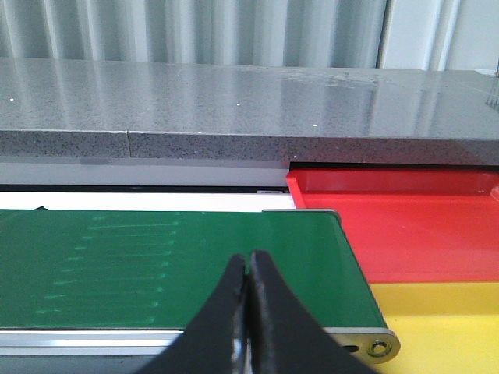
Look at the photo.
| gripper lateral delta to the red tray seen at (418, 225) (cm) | right by 21 |
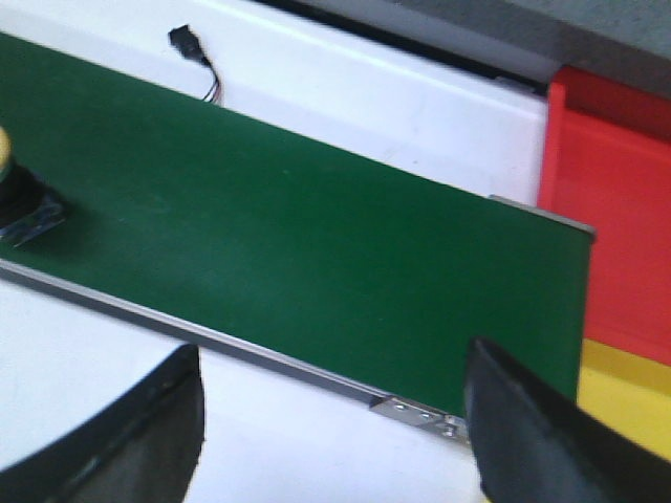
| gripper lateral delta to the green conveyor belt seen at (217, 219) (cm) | left by 8 |
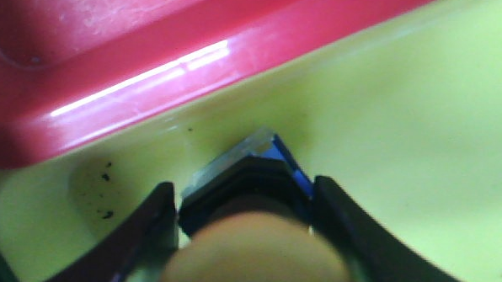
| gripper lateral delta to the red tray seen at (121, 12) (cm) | left by 4 |
